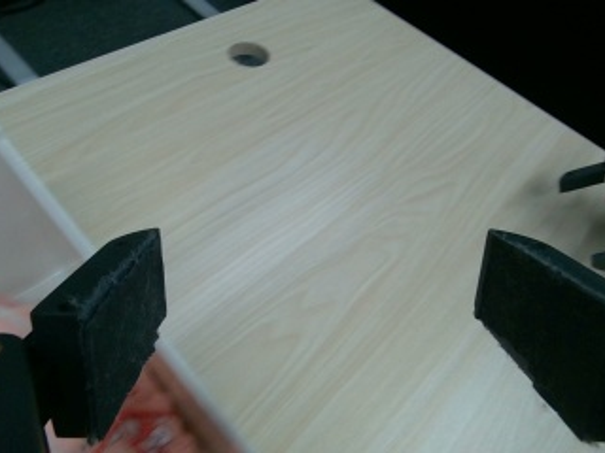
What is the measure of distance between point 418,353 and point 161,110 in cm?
33.1

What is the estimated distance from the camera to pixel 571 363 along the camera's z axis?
0.241 ft

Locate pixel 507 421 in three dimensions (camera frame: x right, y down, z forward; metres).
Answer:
(0.150, 0.143, 0.305)

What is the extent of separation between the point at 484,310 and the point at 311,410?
216mm

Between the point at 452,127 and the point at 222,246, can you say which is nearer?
the point at 222,246

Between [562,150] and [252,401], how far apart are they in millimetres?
469

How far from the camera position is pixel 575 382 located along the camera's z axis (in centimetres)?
7.2

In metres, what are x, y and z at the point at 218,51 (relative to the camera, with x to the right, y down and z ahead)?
(-0.100, -0.208, 0.480)

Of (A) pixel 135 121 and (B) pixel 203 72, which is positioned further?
(B) pixel 203 72

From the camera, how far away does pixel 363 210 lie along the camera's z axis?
0.39m

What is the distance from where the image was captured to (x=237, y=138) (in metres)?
0.41

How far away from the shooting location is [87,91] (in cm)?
40.3

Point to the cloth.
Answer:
(169,416)

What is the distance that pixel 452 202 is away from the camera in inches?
16.59

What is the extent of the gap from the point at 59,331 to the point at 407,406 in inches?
11.21

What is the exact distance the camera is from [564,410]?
75mm

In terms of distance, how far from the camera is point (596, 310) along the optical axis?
69 mm

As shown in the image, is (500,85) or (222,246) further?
(500,85)
